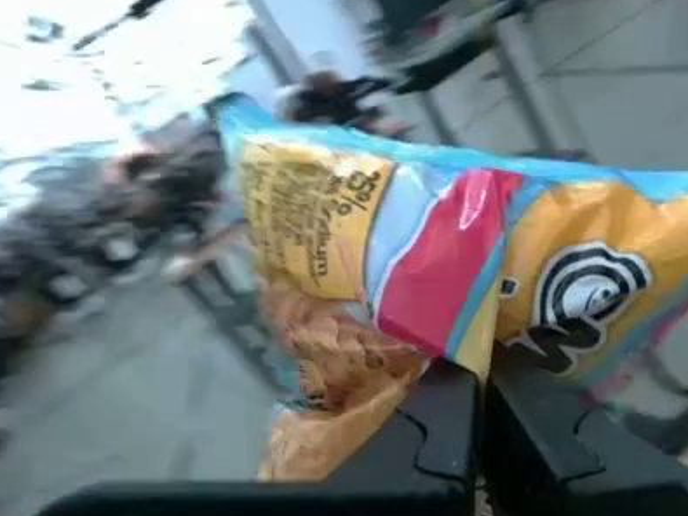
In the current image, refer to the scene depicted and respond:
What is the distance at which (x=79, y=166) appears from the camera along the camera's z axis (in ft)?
13.915

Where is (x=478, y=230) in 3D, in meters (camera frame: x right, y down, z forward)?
(0.024, -0.005, 0.099)

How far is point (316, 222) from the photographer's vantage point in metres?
0.119

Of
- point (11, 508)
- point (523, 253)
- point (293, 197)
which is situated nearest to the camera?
point (523, 253)

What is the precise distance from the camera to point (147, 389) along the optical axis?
381.2 centimetres

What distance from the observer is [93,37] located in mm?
4009

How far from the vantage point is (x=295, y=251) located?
12.3 centimetres

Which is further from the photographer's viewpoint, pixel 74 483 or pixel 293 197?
pixel 74 483

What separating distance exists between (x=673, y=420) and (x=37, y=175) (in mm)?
4555

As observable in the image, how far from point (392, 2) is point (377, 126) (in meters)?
0.574

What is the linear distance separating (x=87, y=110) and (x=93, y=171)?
1.382 feet

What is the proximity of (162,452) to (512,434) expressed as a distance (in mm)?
3176

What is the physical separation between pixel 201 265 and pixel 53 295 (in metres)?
2.594

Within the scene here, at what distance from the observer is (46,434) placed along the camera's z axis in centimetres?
419.3

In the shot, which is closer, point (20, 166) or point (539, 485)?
point (539, 485)

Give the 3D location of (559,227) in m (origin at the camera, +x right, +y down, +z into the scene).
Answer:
(0.039, -0.006, 0.098)

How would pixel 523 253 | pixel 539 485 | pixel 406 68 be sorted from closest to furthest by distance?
pixel 539 485, pixel 523 253, pixel 406 68

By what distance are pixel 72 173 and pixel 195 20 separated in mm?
1393

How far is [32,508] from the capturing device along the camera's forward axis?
10.808 ft

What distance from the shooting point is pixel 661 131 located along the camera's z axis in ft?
9.297

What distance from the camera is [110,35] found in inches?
158.17

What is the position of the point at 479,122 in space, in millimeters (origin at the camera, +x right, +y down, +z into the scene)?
(868, -858, 3504)

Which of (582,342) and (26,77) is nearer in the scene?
(582,342)
